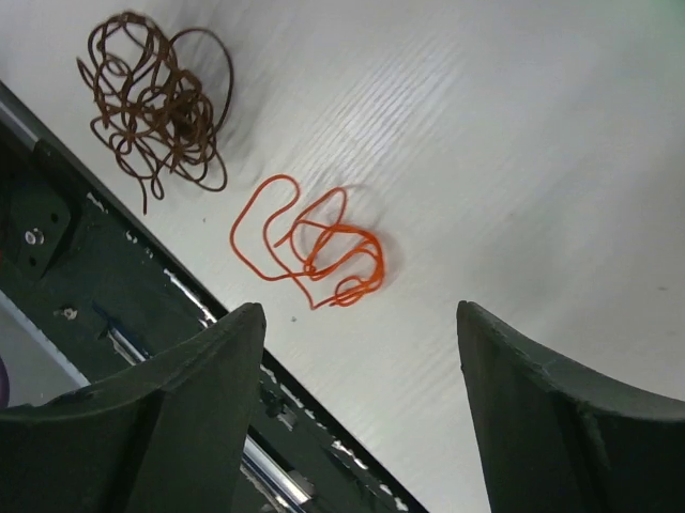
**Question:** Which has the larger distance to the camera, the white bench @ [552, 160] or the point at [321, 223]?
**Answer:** The point at [321, 223].

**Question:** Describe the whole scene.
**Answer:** Two tangled strands, one brown and one orange, lie on a pale, plain tabletop. Two dark gripper fingers reach in from the bottom of the view. Past the table's edge on the left, dark parts with metal fittings can be seen.

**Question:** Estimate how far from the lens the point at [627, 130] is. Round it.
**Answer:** 18 cm.

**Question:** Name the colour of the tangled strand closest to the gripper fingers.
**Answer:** It is orange.

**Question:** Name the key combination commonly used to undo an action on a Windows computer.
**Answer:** Ctrl+Z

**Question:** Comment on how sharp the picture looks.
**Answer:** The picture is a little soft, with fine detail smoothed away, but the main objects are still clear.

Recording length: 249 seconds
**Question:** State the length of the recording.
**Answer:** 249 seconds

